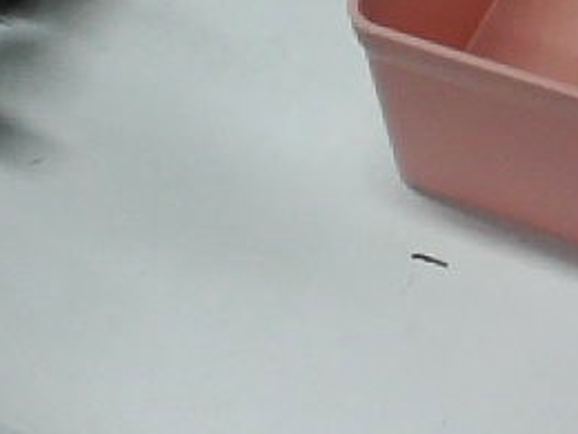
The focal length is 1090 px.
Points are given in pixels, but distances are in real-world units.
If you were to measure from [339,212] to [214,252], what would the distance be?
0.176 ft

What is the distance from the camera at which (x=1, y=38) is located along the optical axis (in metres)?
0.535

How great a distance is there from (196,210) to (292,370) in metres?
0.088

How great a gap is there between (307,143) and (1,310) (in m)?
0.143

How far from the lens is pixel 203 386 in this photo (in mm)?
419

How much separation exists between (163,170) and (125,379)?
0.099 meters

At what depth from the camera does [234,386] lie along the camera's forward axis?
41.7cm

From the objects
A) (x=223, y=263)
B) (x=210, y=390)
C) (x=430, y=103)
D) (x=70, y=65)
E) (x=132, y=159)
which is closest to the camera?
(x=430, y=103)

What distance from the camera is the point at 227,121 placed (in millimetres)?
490

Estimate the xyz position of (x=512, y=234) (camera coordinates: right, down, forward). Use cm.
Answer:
(9.0, 0.7, 43.6)

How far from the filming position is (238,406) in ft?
1.351

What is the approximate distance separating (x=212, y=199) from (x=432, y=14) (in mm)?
120

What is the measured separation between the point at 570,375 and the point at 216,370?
0.440 ft

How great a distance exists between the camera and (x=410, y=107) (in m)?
0.401

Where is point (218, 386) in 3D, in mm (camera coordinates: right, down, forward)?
(-26, 64, 418)

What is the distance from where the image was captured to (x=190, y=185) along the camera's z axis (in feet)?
1.553

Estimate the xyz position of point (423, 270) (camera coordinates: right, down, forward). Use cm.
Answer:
(5.4, 2.1, 43.3)

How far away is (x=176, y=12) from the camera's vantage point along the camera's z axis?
0.531 m

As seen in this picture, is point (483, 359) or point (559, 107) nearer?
point (559, 107)

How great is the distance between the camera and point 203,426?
40.9 centimetres

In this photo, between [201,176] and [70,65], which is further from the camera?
[70,65]

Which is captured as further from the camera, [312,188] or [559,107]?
[312,188]

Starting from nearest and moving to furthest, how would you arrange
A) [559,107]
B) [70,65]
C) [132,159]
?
[559,107] < [132,159] < [70,65]
